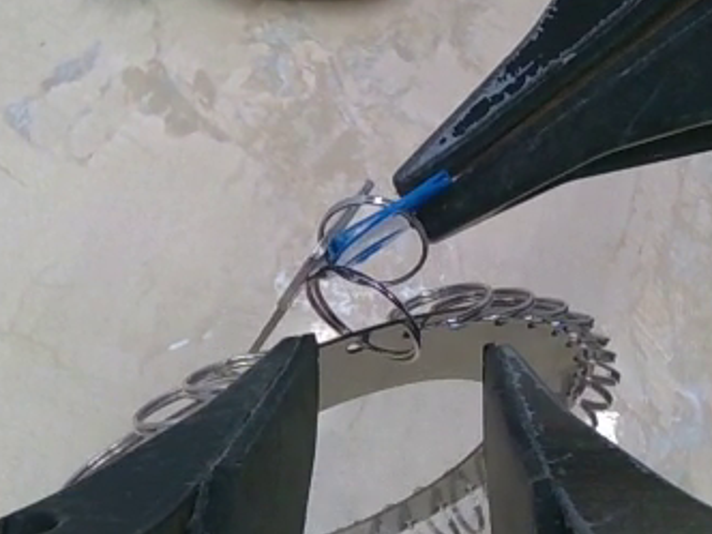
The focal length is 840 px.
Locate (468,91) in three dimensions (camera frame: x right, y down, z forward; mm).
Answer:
(67, -104, 487)

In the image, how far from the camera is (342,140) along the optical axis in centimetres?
46.3

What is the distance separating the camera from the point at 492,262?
0.431 metres

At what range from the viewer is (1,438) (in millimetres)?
375

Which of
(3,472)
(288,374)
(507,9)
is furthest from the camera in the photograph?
(507,9)

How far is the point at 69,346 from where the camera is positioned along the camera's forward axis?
1.301 ft

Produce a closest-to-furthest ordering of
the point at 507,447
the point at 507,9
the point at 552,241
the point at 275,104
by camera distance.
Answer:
the point at 507,447, the point at 552,241, the point at 275,104, the point at 507,9

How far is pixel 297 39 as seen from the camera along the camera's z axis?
496mm

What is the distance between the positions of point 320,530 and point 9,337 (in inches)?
6.52

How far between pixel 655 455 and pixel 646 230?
126 mm

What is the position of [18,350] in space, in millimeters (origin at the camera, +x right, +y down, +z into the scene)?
(-151, 37, 394)

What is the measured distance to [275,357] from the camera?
13.5 centimetres

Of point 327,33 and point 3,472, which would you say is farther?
point 327,33

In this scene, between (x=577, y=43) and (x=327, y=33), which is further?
(x=327, y=33)

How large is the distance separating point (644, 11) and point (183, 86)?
39.8 cm

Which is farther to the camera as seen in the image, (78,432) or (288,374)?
(78,432)

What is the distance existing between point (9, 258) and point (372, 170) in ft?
0.603

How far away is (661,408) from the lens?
0.398 metres

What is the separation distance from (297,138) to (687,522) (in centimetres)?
40.5

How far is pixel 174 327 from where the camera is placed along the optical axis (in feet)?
1.327

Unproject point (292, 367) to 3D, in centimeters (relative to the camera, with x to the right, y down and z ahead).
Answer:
(-0.9, 1.5, 12.9)

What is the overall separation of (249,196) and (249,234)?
2.4 centimetres

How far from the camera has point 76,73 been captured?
0.472 metres
